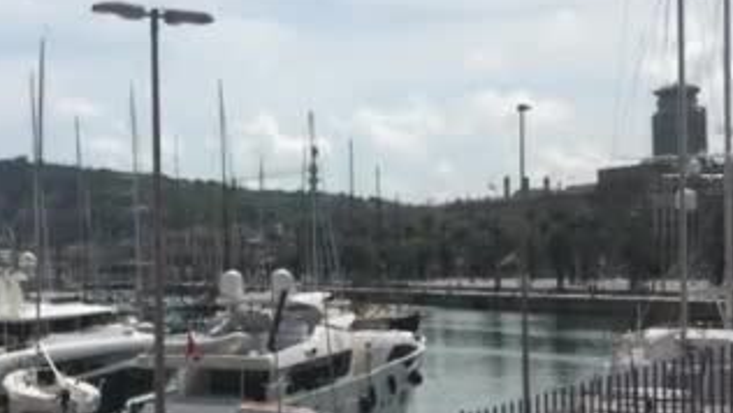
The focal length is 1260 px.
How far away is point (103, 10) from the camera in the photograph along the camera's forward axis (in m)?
13.6

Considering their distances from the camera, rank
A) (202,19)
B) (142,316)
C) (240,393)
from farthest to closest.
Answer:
(142,316), (240,393), (202,19)

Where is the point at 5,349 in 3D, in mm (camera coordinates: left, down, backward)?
(14877, 5872, -50695)

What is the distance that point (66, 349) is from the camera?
51.2 metres

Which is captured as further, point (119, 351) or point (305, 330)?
point (119, 351)

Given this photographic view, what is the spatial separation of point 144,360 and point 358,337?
8.14 m

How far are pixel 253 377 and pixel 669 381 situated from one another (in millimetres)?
16718

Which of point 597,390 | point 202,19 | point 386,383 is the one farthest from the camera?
point 386,383

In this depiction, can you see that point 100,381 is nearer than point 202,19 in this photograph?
No

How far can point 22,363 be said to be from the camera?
4830 centimetres

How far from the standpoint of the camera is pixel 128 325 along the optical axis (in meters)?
58.8

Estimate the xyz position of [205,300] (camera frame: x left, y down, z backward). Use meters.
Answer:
(9.82, 5.72, -76.15)

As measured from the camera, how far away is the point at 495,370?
79517 millimetres

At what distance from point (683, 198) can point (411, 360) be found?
1225 centimetres

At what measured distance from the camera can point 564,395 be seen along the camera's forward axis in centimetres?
2499

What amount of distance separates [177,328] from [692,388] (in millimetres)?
41004

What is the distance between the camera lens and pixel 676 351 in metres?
46.1

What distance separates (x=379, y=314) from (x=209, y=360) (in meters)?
34.8

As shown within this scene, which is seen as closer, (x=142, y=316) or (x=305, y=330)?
(x=305, y=330)

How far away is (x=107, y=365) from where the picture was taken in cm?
5295

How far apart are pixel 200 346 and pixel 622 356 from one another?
18.4 m

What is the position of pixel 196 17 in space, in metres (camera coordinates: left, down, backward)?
(1.90, -2.11, -14.02)

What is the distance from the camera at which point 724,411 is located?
24.2 metres
